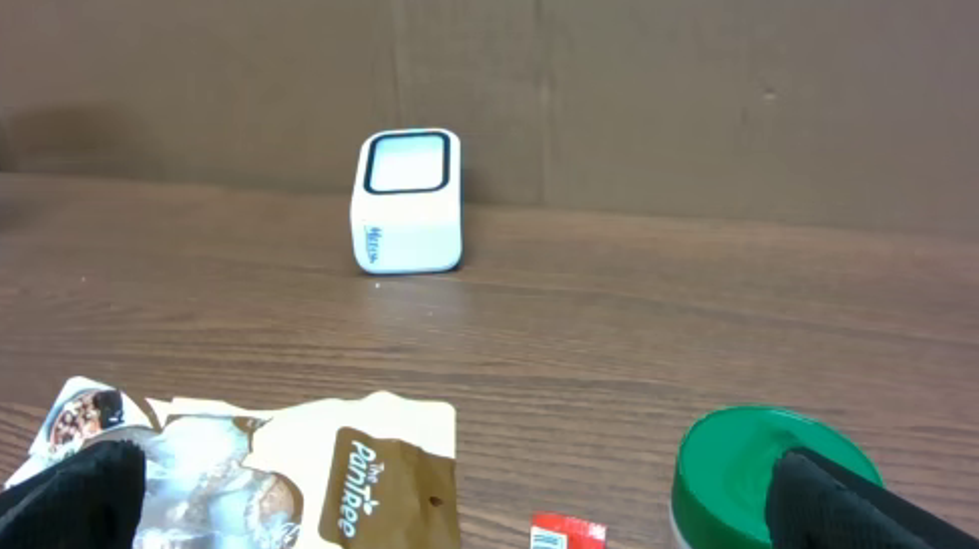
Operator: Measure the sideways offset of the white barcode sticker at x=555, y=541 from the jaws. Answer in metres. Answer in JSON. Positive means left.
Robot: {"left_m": -0.042}
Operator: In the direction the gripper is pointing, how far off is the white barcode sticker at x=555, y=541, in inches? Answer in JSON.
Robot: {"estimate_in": 5.4}
